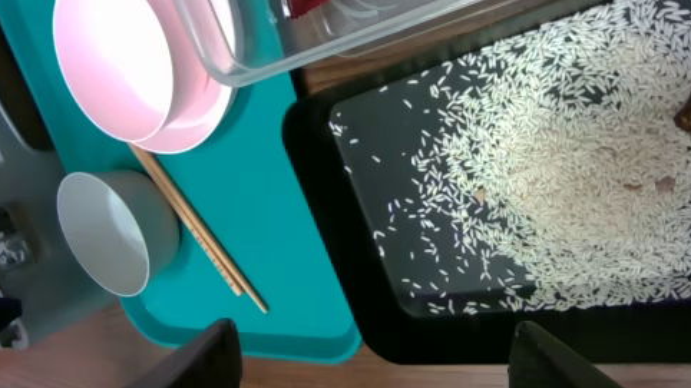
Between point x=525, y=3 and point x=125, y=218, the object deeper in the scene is point x=125, y=218.
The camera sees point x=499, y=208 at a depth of 27.8 cm.
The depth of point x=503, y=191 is 27.3 cm.
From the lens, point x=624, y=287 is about 25.8 cm away.
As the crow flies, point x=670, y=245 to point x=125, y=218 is 44.6 cm.
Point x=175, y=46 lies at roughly 30.7 cm from the camera.
